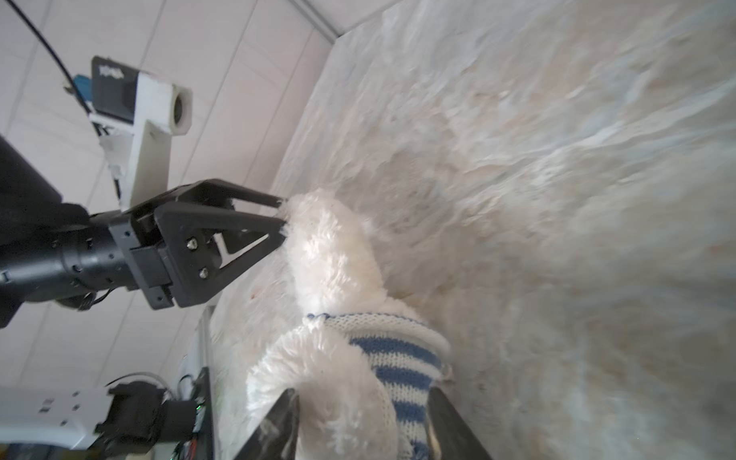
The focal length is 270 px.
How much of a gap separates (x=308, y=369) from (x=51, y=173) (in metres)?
0.745

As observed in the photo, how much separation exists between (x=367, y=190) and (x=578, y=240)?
22.4 cm

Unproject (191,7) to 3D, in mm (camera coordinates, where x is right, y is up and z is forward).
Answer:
(-353, 414, 554)

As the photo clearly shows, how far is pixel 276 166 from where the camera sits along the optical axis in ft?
2.347

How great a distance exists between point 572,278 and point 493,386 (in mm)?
74

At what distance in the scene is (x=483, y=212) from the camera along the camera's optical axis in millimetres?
211

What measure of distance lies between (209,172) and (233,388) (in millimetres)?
459

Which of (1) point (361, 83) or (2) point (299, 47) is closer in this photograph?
(1) point (361, 83)

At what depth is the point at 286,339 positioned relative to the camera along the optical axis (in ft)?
0.336

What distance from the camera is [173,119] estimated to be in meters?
0.184

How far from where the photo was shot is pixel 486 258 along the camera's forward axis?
0.196 metres

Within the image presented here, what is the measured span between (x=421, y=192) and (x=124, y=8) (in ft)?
2.153

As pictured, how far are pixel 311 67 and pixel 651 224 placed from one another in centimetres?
72.3

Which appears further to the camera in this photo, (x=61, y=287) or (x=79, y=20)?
(x=79, y=20)

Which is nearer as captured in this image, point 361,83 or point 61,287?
point 61,287

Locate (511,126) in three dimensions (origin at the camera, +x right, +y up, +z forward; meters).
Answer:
(0.111, 0.074, 0.222)

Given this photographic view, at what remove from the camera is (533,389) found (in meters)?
0.148

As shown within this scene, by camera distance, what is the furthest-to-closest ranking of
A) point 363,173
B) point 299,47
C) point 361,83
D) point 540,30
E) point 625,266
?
1. point 299,47
2. point 361,83
3. point 363,173
4. point 540,30
5. point 625,266

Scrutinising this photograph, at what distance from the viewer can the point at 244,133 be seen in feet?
2.160

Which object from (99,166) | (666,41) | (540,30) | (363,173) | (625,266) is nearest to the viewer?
(625,266)

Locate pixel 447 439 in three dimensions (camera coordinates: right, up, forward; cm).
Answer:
(2.1, -5.1, 6.7)

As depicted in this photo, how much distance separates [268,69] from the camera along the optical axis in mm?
649

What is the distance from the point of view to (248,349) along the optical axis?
43.8 cm
